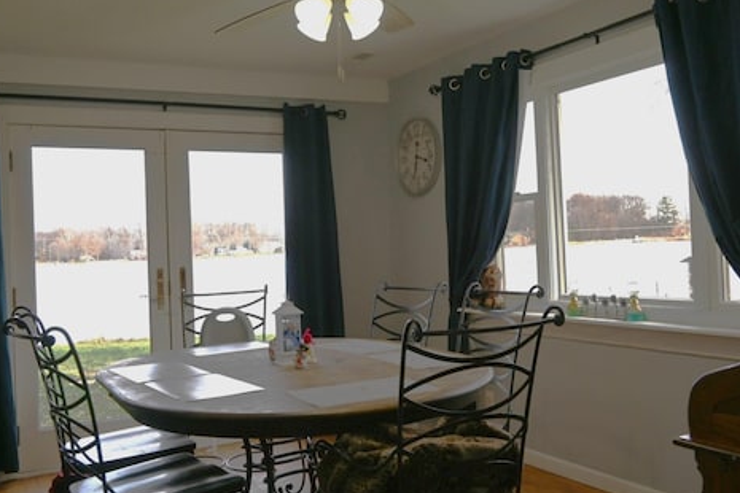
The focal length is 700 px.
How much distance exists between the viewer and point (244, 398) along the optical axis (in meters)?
2.05

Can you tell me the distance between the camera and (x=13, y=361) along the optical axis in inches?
160

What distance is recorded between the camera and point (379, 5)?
2.42 metres

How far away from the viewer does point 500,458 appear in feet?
6.44

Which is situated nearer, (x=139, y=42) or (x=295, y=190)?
(x=139, y=42)

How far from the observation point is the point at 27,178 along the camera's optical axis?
4.13 meters

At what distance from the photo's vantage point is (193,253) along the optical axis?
4.53 m

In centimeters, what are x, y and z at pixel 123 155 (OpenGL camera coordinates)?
(-152, 56, -435)

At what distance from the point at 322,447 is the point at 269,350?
0.66 m

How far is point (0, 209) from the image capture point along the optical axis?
13.1 feet

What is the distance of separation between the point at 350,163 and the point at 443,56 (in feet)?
3.39

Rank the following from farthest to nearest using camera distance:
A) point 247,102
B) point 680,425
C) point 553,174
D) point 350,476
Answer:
point 247,102 > point 553,174 > point 680,425 > point 350,476

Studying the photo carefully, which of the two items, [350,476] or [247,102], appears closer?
[350,476]

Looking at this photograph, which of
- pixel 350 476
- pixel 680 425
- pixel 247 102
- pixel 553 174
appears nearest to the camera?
pixel 350 476

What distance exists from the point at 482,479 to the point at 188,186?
3.14 meters

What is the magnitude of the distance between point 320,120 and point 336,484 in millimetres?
3201

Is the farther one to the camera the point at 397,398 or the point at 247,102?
the point at 247,102

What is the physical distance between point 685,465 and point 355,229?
107 inches

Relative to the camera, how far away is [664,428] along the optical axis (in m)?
2.99

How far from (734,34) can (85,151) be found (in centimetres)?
352

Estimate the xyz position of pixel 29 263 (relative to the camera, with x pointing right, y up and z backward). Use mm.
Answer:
(-1972, -96, -4126)

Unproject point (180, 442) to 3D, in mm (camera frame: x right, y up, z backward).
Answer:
(-714, -742, -2690)

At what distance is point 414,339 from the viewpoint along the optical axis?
70.9 inches
